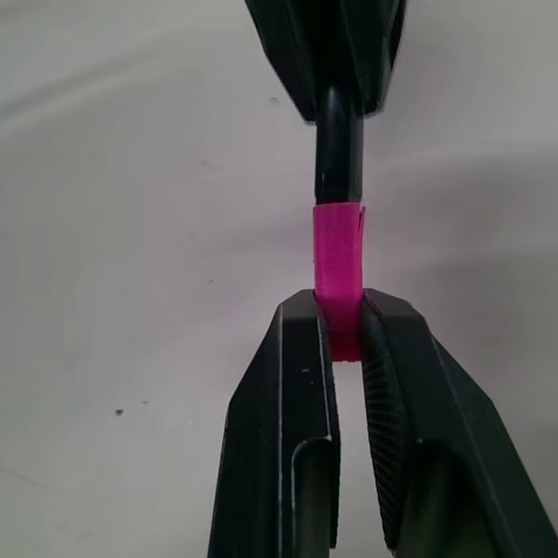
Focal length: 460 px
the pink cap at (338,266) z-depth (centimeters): 9.3
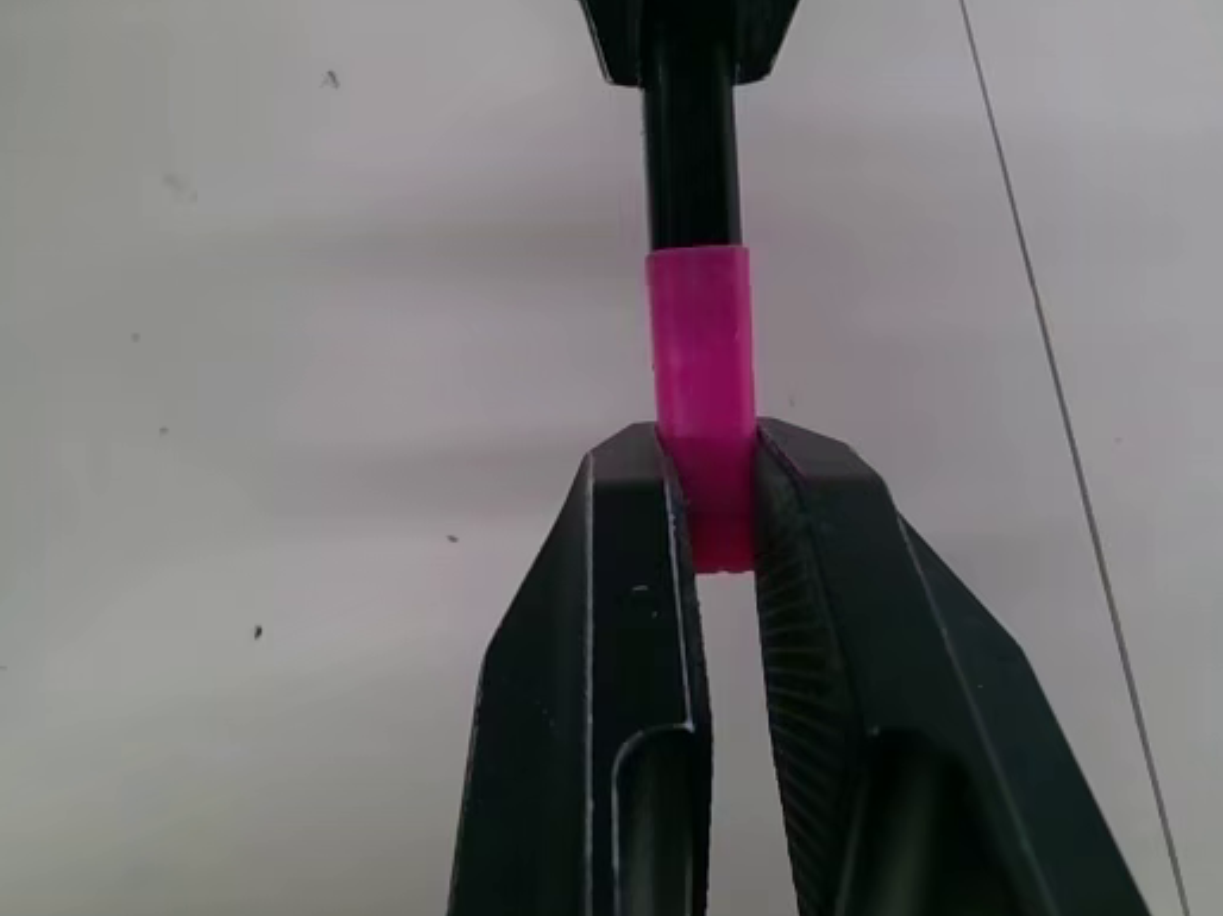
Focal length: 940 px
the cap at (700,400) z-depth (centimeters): 9.3
